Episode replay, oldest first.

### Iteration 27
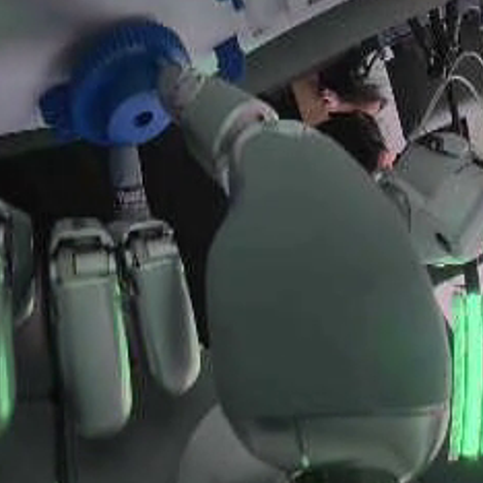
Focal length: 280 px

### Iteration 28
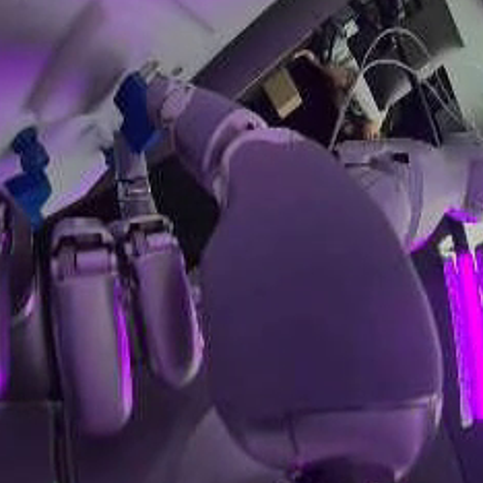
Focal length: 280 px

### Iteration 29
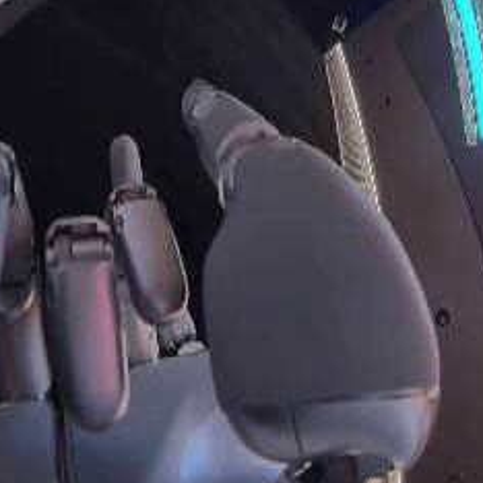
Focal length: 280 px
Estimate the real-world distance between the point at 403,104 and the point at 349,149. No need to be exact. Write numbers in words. fifty centimetres
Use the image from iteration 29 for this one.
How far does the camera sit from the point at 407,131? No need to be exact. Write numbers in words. one hundred seventy-one centimetres
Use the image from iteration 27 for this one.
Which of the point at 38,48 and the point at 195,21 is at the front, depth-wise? the point at 38,48
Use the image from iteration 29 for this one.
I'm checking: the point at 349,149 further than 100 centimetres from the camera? yes
